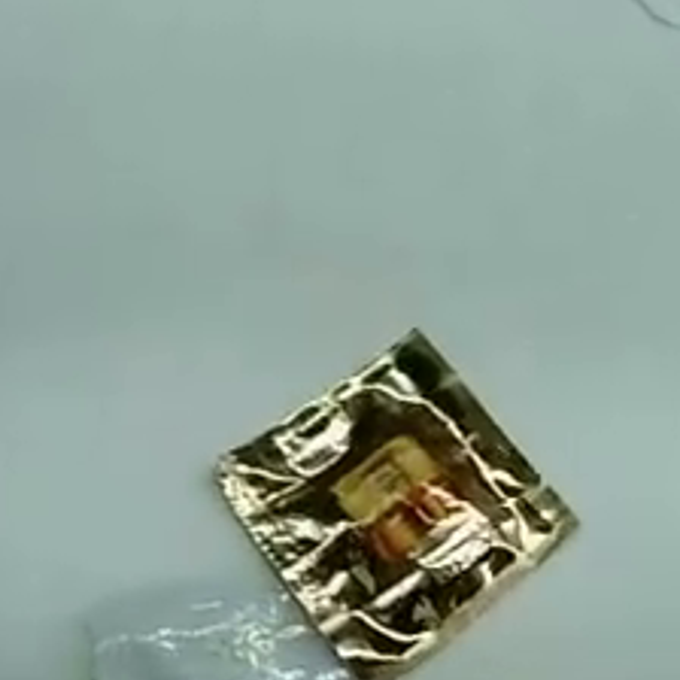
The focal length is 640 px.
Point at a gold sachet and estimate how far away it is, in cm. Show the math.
Pixel: (396, 508)
Edge pixels: (315, 401), (475, 611)
Size in pixels = √((475 − 315)² + (611 − 401)²) = 264 px
True size ≈ 6.3 cm
Distance from the camera = focal length × true size ÷ size in pixels = 640 × 6.3 ÷ 264 = 15.3 cm
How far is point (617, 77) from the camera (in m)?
0.22
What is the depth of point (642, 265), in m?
0.17
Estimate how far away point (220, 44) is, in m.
0.23
